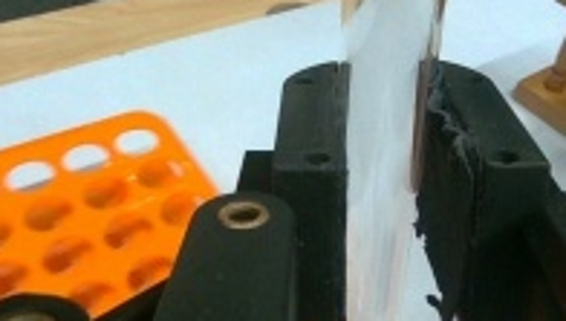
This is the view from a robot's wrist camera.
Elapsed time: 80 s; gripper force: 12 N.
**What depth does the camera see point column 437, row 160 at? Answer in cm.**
It's about 8.7 cm away.

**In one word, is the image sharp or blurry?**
Blurry

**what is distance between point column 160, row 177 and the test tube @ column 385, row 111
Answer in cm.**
I'd say 20.6 cm.

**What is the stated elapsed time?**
80 s

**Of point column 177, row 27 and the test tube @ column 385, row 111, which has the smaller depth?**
the test tube @ column 385, row 111

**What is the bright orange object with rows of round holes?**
It appears to be a plastic tube rack.

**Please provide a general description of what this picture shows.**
The picture shows a close view of black gripper jaws around a clear, tube-like object, with an orange rack on a white surface behind them.

